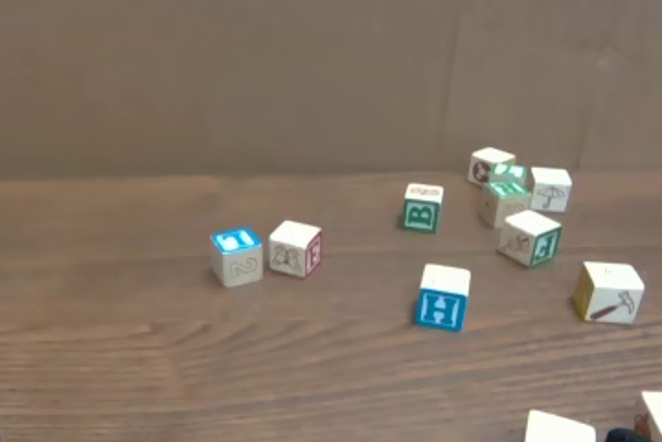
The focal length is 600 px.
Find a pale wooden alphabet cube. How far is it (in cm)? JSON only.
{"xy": [295, 240], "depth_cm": 44.0}
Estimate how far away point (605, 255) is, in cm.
46.7
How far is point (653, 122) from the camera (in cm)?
59.5
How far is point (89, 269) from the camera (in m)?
0.464
